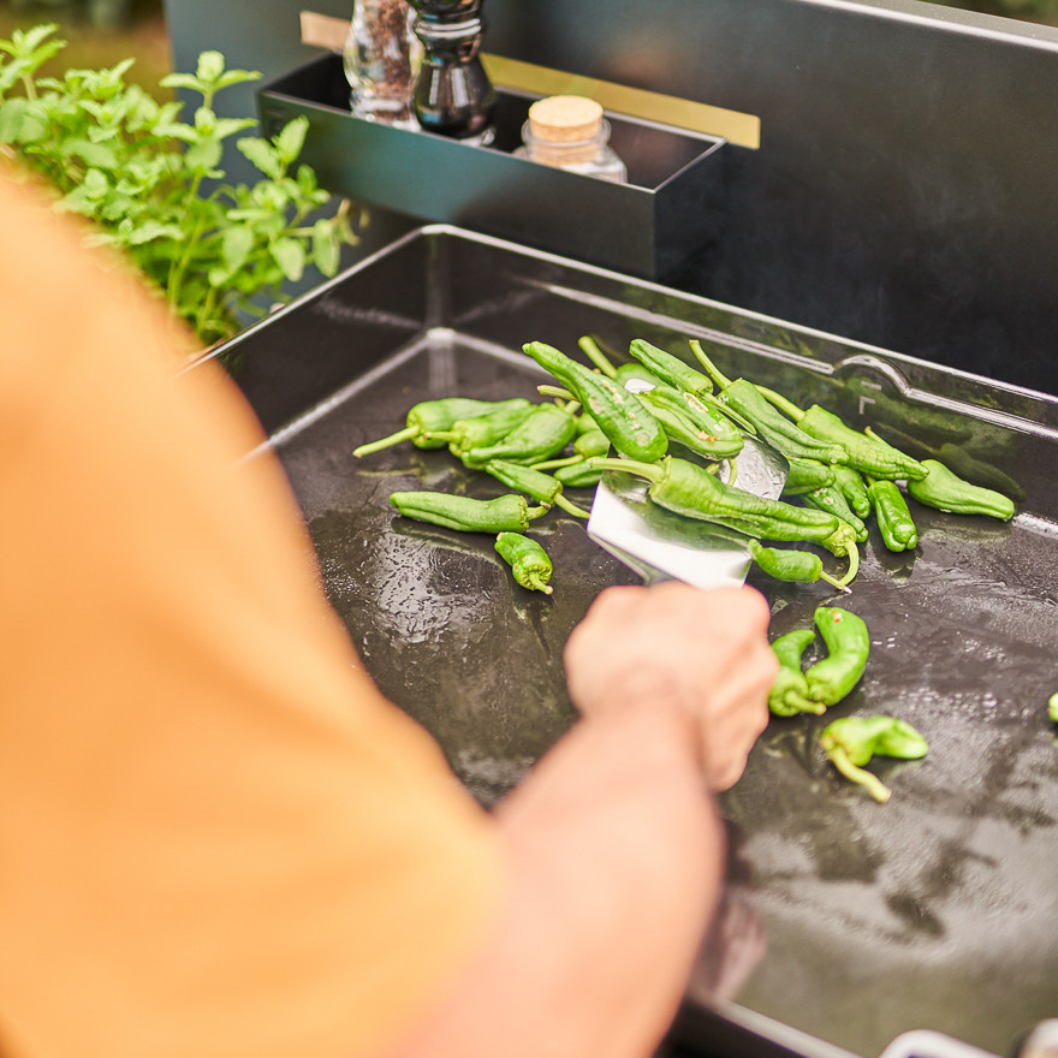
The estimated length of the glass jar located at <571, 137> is 6.1 centimetres.
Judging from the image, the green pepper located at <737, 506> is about 13.8 centimetres long.
